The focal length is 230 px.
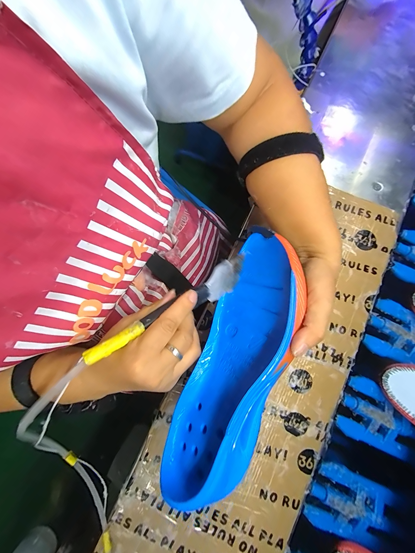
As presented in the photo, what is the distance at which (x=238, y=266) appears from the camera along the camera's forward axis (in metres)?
0.25

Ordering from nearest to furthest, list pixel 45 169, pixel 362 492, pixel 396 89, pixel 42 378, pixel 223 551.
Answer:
pixel 45 169, pixel 42 378, pixel 223 551, pixel 362 492, pixel 396 89

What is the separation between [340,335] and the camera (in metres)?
0.35

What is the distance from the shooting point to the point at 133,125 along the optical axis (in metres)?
0.17

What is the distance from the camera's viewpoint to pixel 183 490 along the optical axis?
0.21 meters

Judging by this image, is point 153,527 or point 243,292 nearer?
point 243,292

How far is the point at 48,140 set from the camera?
130 millimetres

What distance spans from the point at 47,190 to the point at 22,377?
190 mm

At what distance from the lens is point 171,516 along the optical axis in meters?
0.31

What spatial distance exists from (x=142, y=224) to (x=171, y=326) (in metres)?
0.10

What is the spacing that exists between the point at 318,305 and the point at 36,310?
0.755ft

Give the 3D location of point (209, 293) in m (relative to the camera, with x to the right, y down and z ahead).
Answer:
(0.002, 0.017, 0.232)

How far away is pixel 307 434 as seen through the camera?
12.92 inches

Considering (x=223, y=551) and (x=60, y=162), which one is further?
(x=223, y=551)

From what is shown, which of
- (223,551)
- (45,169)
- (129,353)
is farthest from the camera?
(223,551)

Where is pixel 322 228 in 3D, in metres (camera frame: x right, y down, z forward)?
(0.112, -0.047, 0.222)

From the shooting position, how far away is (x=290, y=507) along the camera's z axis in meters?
0.32

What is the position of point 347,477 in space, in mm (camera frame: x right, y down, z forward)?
(218, 315, 356)

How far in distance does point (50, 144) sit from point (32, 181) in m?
0.02

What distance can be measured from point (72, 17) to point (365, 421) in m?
0.55

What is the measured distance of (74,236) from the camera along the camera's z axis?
165 millimetres

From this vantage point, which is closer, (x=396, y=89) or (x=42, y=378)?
(x=42, y=378)

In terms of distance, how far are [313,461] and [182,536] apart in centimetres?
20.7
